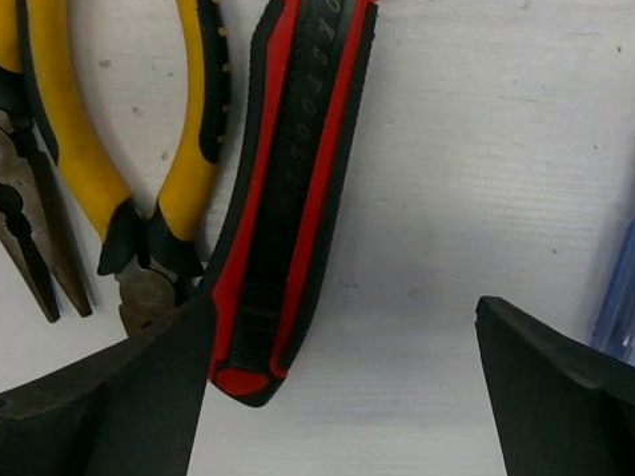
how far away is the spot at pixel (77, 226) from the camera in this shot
17.7 cm.
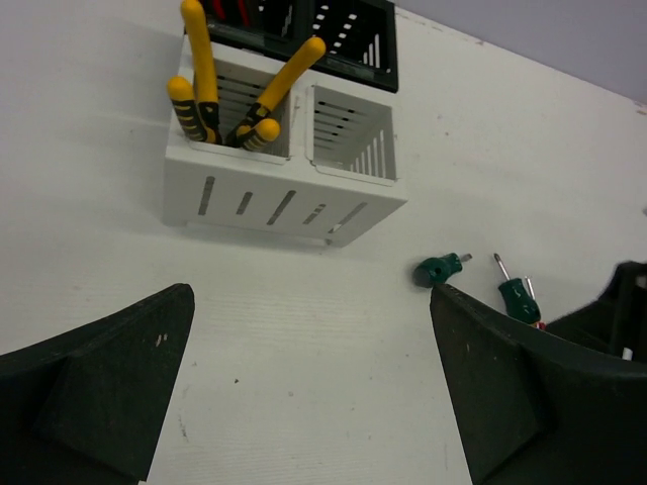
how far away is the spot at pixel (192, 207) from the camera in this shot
33.3 cm.
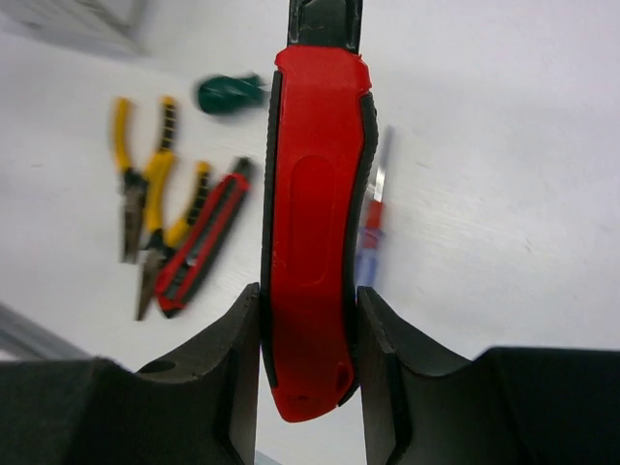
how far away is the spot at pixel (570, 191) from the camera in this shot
26.9 cm.
